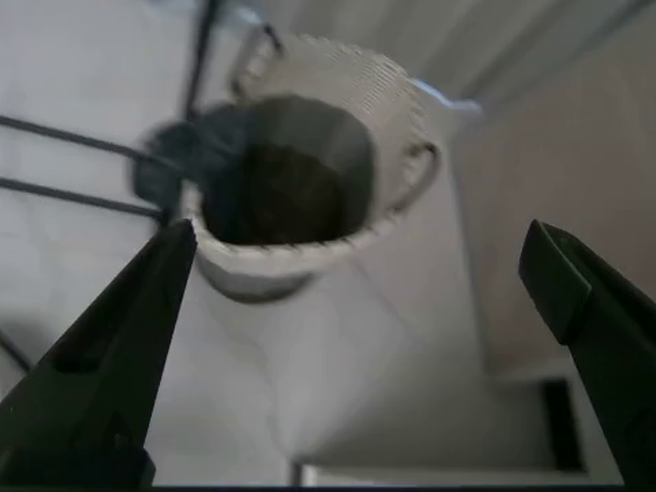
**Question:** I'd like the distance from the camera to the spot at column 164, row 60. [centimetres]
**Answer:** 115.3 cm

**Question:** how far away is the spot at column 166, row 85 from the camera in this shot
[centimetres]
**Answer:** 112.9 cm

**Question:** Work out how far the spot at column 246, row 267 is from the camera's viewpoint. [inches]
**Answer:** 24.4 in

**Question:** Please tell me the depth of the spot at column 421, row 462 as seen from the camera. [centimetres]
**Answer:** 104.4 cm

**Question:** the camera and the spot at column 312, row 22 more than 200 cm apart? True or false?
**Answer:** false

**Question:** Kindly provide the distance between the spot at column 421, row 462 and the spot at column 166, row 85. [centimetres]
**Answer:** 113.7 cm

